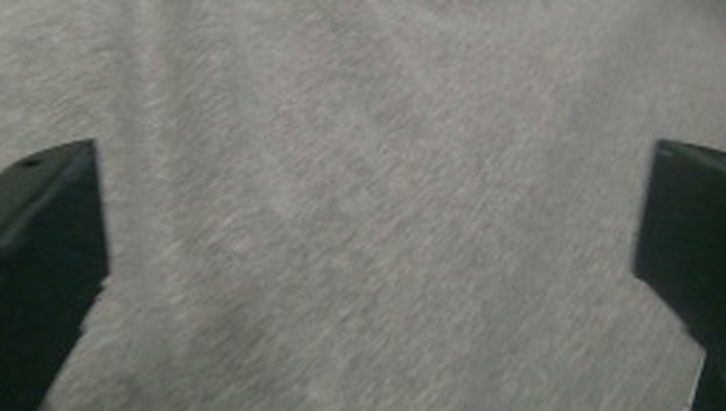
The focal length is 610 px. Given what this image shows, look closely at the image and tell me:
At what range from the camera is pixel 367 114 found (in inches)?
8.81

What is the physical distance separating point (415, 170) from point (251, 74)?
6.7 centimetres

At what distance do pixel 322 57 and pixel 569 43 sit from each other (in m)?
0.138

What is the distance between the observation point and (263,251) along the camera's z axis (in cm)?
17.5

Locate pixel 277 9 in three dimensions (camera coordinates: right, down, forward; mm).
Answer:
(-35, -80, 241)

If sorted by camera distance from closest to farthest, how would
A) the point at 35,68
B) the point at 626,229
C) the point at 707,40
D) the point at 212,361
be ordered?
the point at 212,361 → the point at 35,68 → the point at 626,229 → the point at 707,40

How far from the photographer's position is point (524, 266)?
0.208 m

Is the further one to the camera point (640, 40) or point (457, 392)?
point (640, 40)

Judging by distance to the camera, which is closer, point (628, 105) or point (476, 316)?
point (476, 316)

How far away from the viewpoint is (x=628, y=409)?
0.192 m

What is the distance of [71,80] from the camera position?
18.4cm

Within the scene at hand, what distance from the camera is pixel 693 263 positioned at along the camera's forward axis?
0.309 feet

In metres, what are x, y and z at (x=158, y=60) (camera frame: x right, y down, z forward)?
(-0.070, -0.050, 0.202)

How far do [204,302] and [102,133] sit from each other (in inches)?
2.45

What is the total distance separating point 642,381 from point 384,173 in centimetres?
10.2

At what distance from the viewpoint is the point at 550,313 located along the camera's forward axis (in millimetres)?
201

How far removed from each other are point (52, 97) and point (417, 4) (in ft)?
0.566

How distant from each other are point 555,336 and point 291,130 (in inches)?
4.17

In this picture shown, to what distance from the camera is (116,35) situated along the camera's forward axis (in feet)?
0.663

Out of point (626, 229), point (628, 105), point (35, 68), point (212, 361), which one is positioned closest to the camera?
point (212, 361)

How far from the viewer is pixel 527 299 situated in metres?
0.200

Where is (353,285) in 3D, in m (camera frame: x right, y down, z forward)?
(-0.003, 0.023, 0.180)

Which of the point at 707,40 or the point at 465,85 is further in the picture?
the point at 707,40
